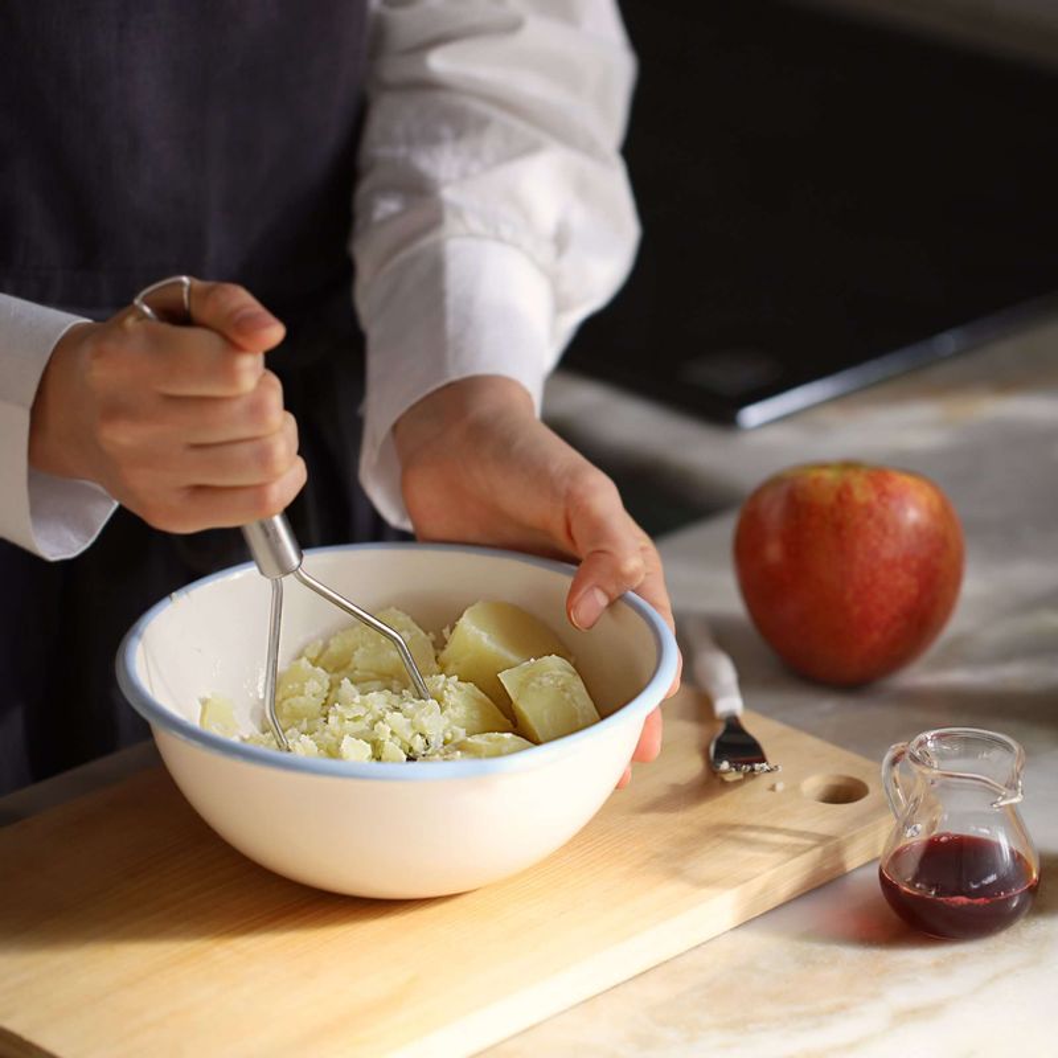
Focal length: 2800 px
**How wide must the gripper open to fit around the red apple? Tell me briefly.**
0.087 metres

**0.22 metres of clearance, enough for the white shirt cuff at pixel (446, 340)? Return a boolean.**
true

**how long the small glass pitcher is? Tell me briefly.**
I'd put the small glass pitcher at 0.070 metres.

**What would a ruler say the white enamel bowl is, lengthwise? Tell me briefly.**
Around 0.164 metres, longest side.

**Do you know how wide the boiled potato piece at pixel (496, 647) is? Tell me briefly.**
Around 0.043 metres, I'd say.

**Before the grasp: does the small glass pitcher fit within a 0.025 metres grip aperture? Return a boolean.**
false

